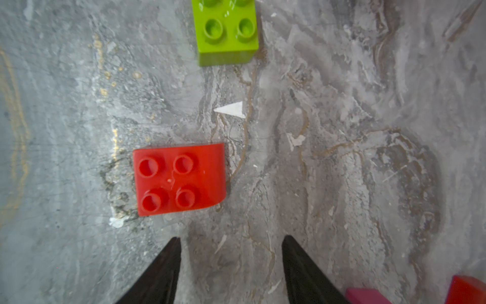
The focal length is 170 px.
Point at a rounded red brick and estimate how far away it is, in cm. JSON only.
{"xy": [180, 179], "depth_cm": 8.8}
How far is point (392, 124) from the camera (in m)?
0.137
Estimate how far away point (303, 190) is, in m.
0.127
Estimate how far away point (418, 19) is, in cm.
13.3
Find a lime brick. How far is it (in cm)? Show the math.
Pixel: (226, 31)
Opposite edges: (196, 33), (257, 28)
Apparent span = √((257 - 196)² + (33 - 28)²) = 61 px
True span ≈ 3.2 cm
Depth = focal length · true span / apparent span = 170 · 3.2 / 61 = 8.9 cm
